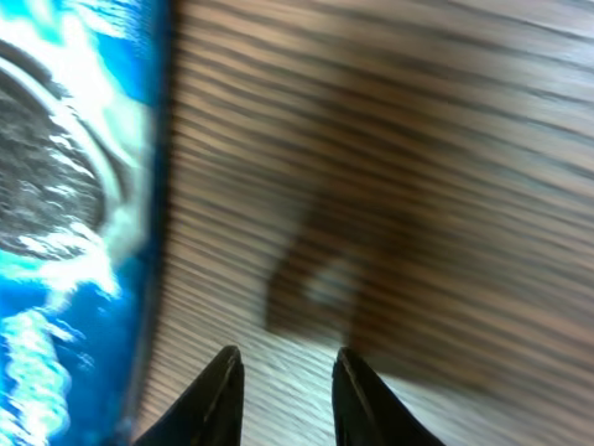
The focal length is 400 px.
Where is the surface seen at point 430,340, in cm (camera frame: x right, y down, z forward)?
(3.2, 2.8, 9.6)

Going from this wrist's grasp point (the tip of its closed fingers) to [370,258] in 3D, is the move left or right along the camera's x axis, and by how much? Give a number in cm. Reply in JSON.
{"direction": "right", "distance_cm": 2.0}

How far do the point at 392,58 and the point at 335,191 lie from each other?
31mm

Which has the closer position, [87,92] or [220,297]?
[87,92]

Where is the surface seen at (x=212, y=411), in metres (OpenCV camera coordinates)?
(-0.014, 0.031, 0.065)

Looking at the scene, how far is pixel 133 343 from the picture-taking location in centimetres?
10.9

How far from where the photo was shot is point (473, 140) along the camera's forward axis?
0.083 m

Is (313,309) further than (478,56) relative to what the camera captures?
Yes

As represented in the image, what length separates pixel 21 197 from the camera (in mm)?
86

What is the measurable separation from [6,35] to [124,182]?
36mm

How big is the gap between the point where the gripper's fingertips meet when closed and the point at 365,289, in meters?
0.027

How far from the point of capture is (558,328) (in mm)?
87

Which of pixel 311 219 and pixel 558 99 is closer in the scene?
pixel 558 99

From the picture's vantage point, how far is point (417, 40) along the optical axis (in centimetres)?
8.2

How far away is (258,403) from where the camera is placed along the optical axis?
115 millimetres

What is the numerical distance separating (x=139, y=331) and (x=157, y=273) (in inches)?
0.66

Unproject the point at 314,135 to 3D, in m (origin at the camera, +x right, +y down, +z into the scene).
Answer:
(0.004, -0.020, 0.093)

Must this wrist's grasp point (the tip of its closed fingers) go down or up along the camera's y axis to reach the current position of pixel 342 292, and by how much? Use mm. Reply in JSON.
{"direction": "up", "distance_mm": 17}

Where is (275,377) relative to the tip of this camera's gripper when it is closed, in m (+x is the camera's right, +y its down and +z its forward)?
(-0.003, 0.008, 0.017)

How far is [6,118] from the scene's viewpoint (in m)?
0.082

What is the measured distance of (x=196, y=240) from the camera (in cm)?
10.9

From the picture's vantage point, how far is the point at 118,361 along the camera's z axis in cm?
10.6

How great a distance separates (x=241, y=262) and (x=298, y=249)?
0.016 meters

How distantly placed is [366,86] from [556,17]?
3.6 centimetres
